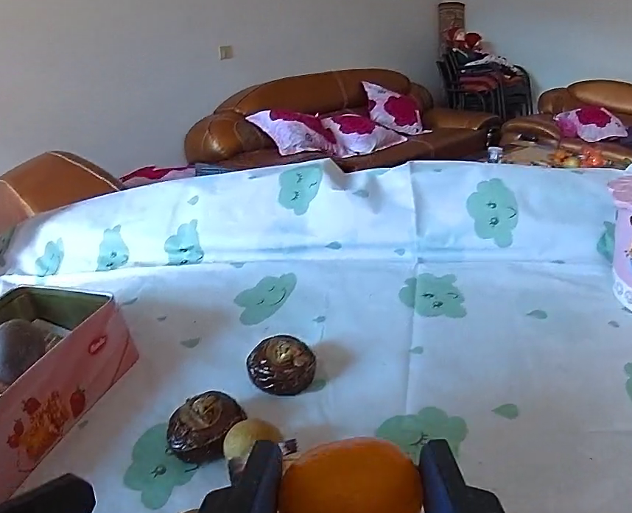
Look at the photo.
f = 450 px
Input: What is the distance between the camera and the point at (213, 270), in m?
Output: approx. 0.40 m
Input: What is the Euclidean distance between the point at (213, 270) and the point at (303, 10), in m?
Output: approx. 3.12 m
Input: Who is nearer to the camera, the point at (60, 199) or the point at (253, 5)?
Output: the point at (60, 199)
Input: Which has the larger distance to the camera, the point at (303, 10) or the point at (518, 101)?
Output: the point at (518, 101)
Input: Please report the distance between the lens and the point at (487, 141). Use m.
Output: approx. 3.09 m
